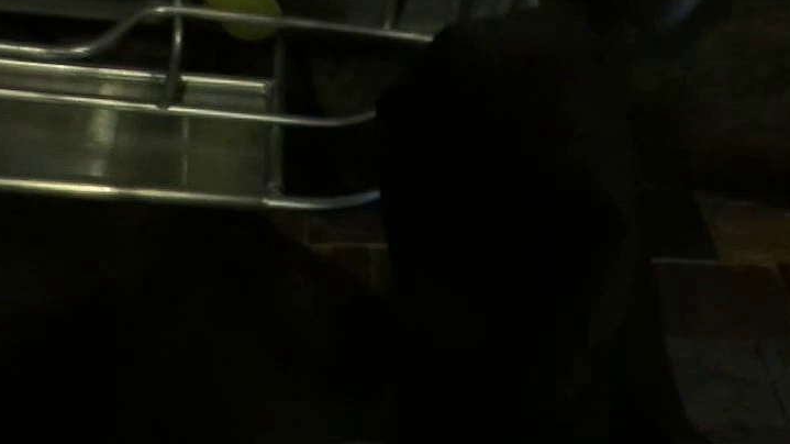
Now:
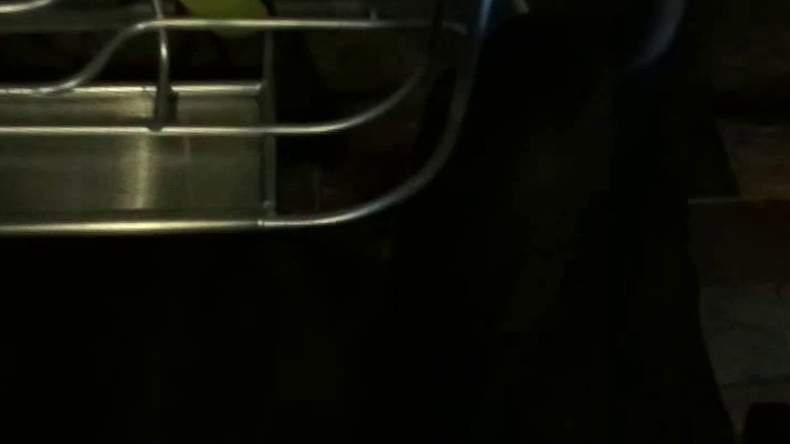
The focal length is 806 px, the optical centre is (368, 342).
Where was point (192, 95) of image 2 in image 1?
[200, 86]
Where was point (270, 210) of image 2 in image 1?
[276, 190]
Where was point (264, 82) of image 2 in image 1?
[273, 81]
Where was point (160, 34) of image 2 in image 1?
[176, 22]
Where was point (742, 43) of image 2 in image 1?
[721, 113]
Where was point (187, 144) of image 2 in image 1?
[186, 130]
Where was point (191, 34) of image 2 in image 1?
[204, 29]
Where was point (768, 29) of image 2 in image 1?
[746, 101]
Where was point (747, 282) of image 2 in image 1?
[728, 338]
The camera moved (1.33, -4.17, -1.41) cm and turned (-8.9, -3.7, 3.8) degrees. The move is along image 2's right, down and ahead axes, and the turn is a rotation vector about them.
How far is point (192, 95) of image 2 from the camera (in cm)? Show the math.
In image 1: (200, 86)
Lens distortion: small
With the camera's turn undone = (200, 86) rotated by (8.9, 3.7, -3.8) degrees = (223, -45)
Shift in y = -45 − 95 = -140 px
Pixels from centre = -45 − 342 = -387 px
Depth = (focal length × move down − pixels from centre × move ahead) ÷ shift = (806 × (-4.17) − (-387) × (-1.41)) ÷ (-140) = (-3361.02 − 545.67) ÷ (-140) = -3906.69 ÷ (-140) = 27.9 cm
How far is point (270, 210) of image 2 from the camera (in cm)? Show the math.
In image 1: (276, 190)
Lens distortion: small
With the camera's turn undone = (276, 190) rotated by (8.9, 3.7, -3.8) degrees = (311, 62)
Shift in y = 62 − 210 = -148 px
Pixels from centre = 62 − 342 = -280 px
Depth = (focal length × move down − pixels from centre × move ahead) ÷ shift = (806 × (-4.17) − (-280) × (-1.41)) ÷ (-148) = (-3361.02 − 394.8) ÷ (-148) = -3755.82 ÷ (-148) = 25.4 cm
